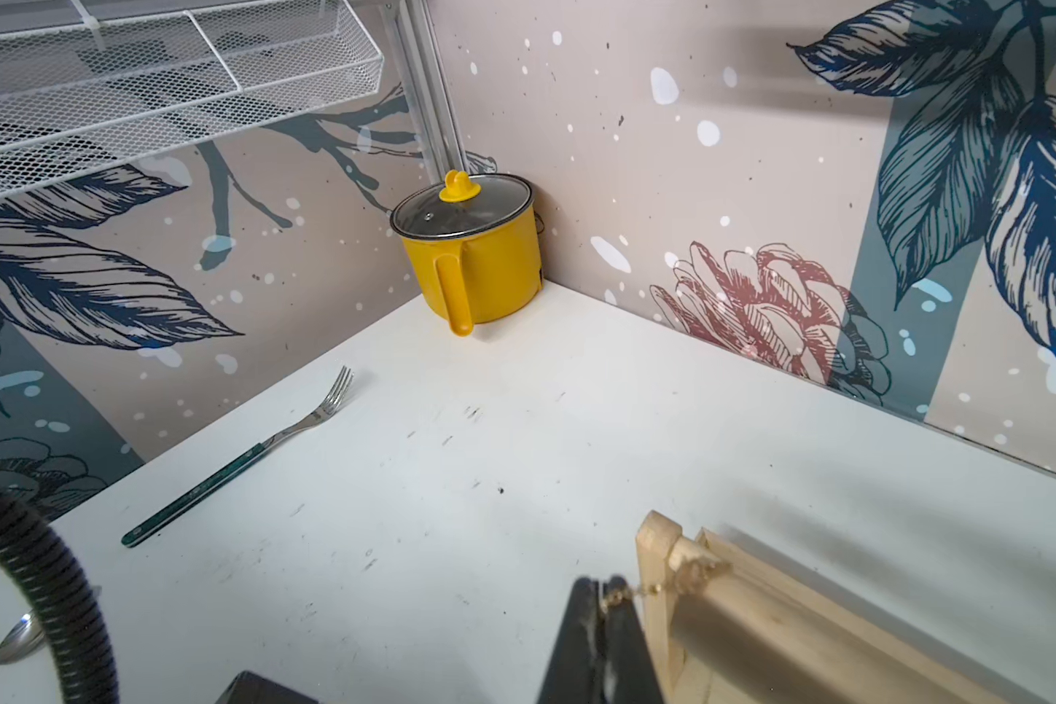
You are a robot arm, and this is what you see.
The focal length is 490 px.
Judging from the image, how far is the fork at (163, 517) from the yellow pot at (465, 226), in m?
0.365
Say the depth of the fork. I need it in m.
0.427
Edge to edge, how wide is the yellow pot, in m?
0.150
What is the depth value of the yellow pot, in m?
0.542
